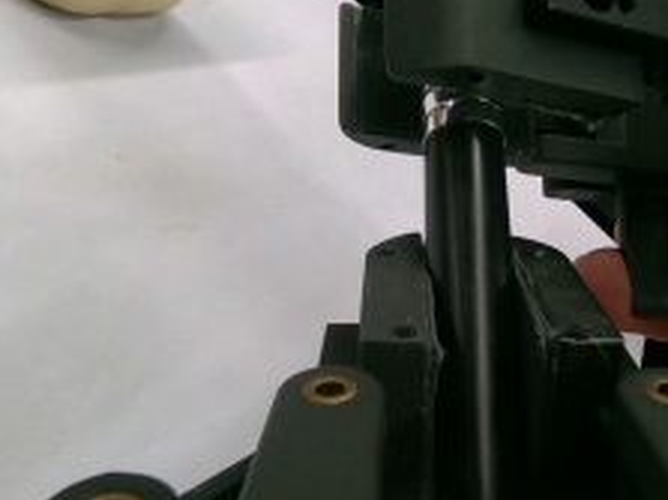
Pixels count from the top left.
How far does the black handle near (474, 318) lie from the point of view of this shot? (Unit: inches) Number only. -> 3.4
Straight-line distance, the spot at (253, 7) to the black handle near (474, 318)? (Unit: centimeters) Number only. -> 32.9
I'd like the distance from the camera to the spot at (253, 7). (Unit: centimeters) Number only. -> 37.5
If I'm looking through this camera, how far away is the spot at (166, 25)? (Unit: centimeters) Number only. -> 31.0
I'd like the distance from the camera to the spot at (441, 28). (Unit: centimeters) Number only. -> 7.9
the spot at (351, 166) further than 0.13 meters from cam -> Yes
